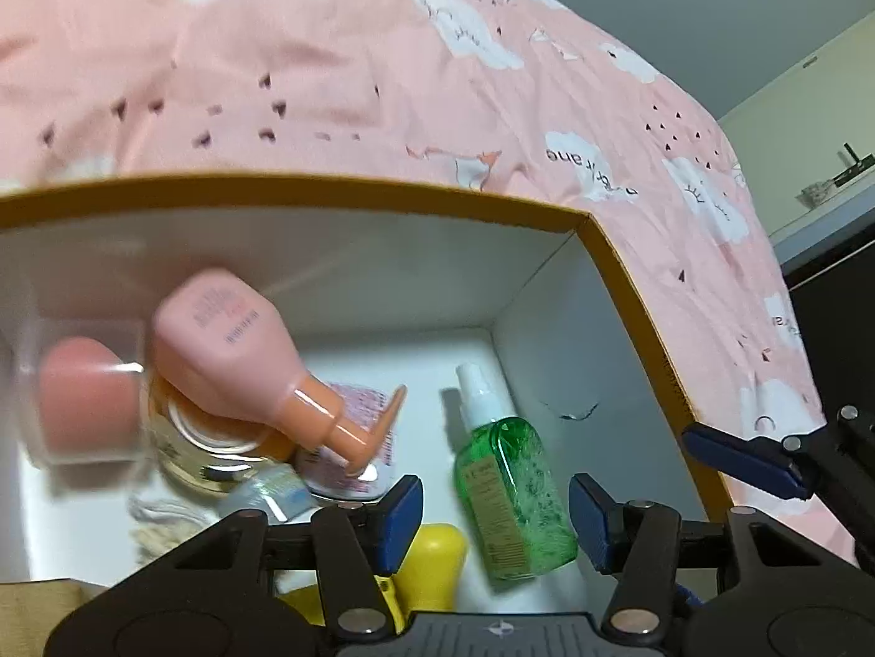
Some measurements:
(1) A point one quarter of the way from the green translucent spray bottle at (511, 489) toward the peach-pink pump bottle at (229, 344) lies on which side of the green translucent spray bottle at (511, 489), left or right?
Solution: Left.
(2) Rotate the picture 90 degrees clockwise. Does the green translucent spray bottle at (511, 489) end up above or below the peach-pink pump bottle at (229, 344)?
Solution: Below.
